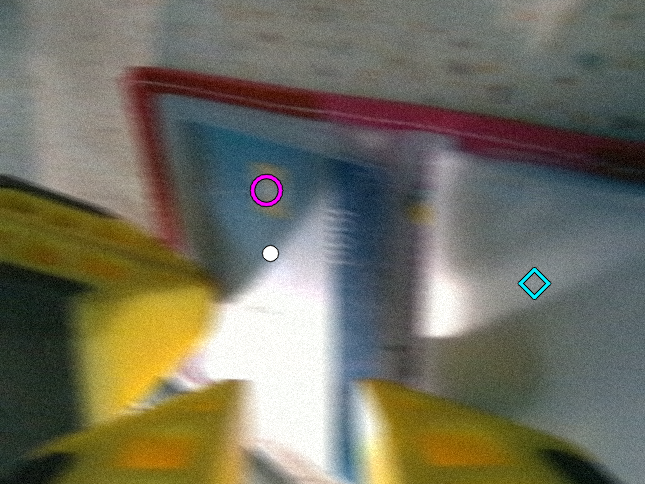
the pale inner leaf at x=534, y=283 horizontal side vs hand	Right.
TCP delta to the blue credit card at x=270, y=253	0.7 centimetres to the left, then 2.2 centimetres up, then 2.2 centimetres forward.
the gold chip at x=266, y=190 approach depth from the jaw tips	2.1 centimetres.
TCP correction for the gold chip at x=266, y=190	0.7 centimetres to the left, then 3.7 centimetres up.
